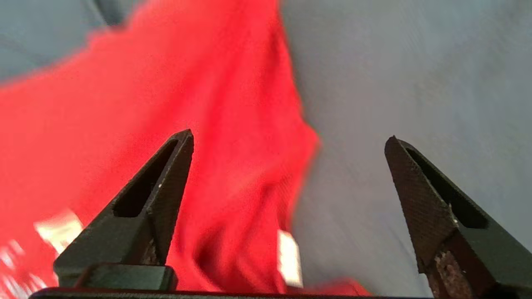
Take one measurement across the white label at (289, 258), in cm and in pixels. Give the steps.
Real size ≈ 2.0 cm
Edge pixels: (278, 260), (300, 257)
Size in the image = √((300 - 278)² + (260 - 257)²) = 22 px
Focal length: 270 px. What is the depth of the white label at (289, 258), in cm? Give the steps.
Distance from the camera = focal length × real size / size in the image = 270 × 2.0 / 22 = 24.5 cm
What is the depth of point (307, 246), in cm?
23.5
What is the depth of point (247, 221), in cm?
23.1
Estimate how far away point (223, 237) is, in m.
0.232
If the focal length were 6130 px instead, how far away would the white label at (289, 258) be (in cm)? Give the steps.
Distance from the camera = focal length × real size / size in the image = 6130 × 2.0 / 22 = 557.3 cm
